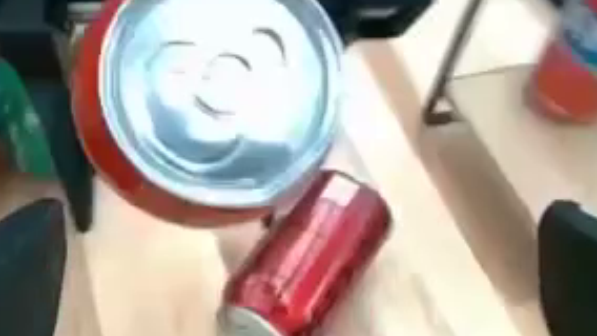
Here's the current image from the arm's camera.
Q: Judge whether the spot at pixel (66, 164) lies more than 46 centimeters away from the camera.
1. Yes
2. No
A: 2.
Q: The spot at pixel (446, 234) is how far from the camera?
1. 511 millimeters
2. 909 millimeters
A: 1.
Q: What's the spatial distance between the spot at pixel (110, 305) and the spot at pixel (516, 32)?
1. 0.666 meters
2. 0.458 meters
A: 2.
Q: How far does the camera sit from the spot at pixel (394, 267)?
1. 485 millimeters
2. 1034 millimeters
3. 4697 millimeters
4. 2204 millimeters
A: 1.
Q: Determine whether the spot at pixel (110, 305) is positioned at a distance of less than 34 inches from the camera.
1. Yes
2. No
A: 1.
